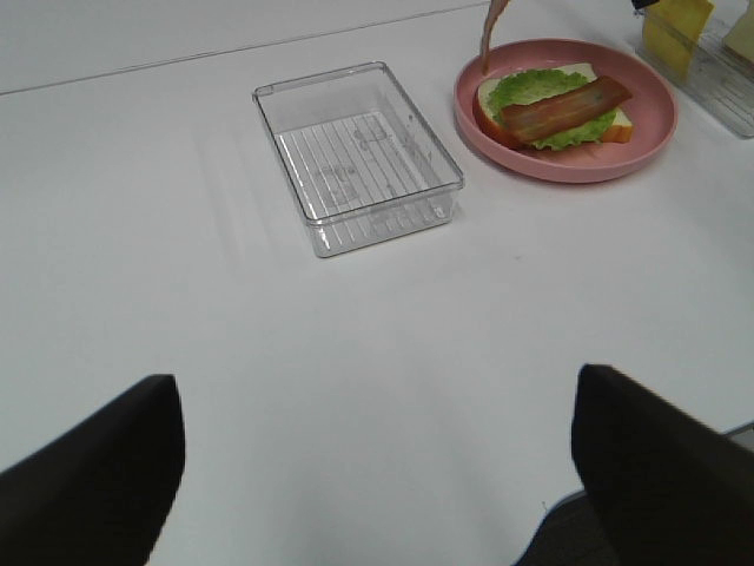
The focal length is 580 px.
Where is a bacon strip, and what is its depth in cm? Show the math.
Pixel: (535, 120)
Opposite edges: (507, 128), (627, 90)
Span in pixels = √((627 − 507)² + (128 − 90)²) = 126 px
Actual span ≈ 12.3 cm
Depth = focal length × actual span / span in pixels = 580 × 12.3 / 126 = 56.6 cm
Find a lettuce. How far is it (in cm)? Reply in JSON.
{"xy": [533, 85], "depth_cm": 57.8}
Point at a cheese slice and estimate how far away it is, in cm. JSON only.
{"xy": [674, 22], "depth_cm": 59.7}
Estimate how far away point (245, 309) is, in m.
0.439
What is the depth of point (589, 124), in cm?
53.9
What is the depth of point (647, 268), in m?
0.462
